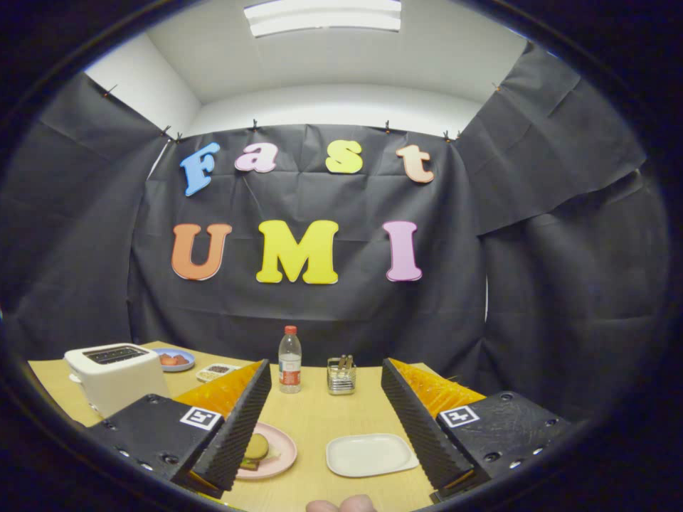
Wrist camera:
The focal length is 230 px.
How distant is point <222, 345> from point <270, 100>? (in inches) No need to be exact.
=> About 72 in apart.
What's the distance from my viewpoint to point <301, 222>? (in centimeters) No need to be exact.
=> I'd estimate 102 cm.
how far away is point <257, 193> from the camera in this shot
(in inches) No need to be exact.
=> About 41 in.
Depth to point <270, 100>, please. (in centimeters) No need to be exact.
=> I'd estimate 125 cm.
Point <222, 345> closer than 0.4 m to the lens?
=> No
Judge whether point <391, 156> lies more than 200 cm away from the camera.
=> No
